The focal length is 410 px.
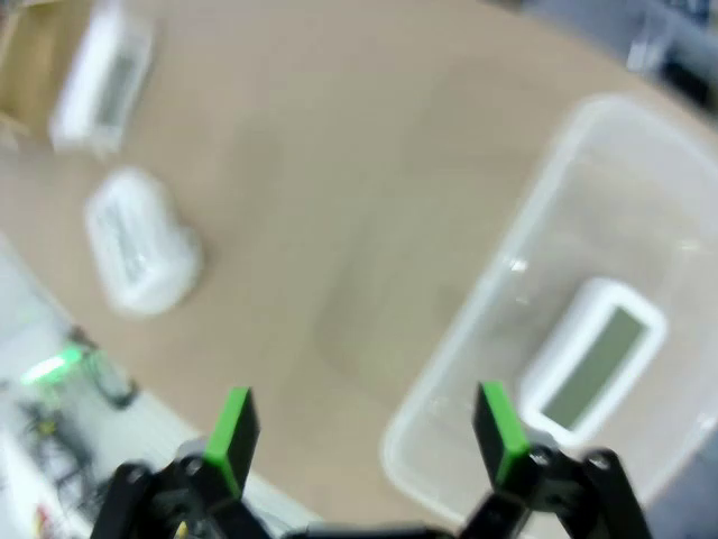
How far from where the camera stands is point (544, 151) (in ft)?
1.041

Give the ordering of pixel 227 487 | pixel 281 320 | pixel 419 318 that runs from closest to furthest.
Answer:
pixel 227 487, pixel 419 318, pixel 281 320

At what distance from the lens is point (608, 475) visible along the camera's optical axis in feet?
0.267

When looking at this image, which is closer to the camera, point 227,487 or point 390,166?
point 227,487

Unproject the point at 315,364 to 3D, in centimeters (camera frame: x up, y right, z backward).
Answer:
(-8.8, -4.5, -40.9)

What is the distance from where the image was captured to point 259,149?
1.278 ft

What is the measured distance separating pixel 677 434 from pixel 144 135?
68.4 centimetres

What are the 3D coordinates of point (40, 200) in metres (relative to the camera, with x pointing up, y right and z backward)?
(0.124, -0.515, -0.510)

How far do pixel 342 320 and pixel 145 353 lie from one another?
0.284 m

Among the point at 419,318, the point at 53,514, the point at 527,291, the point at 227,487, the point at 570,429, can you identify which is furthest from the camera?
the point at 53,514

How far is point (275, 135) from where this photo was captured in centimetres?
38.3

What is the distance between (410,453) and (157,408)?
20.03 inches

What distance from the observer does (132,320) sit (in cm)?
47.8

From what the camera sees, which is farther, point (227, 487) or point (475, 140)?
point (475, 140)

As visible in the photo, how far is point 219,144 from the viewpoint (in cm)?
40.2

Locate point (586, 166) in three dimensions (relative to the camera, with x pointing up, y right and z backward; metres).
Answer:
(0.096, 0.195, -0.308)

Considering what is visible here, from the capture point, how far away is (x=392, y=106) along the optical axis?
1.140 feet

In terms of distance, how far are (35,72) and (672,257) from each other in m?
0.809

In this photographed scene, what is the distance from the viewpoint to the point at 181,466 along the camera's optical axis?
0.307 feet

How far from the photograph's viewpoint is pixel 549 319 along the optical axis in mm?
336

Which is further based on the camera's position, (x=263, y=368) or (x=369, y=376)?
(x=263, y=368)

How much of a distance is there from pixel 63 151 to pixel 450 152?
0.548 m

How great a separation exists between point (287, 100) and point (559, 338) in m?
0.335
